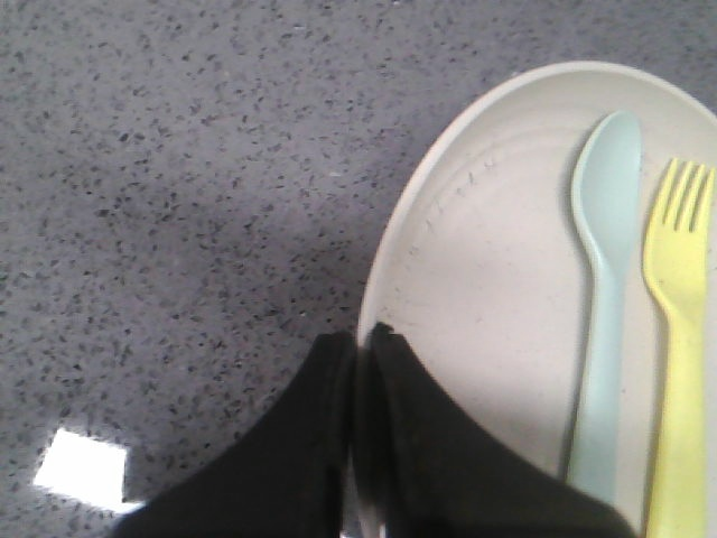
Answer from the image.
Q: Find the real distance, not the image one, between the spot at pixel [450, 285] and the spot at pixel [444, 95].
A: 9.2 cm
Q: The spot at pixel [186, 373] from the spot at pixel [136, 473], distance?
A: 3.2 cm
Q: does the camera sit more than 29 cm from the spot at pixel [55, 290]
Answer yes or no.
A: no
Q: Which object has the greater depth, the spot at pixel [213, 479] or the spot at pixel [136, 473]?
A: the spot at pixel [136, 473]
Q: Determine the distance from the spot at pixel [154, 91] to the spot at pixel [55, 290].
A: 7.7 cm
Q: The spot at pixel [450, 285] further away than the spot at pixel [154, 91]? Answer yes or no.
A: no
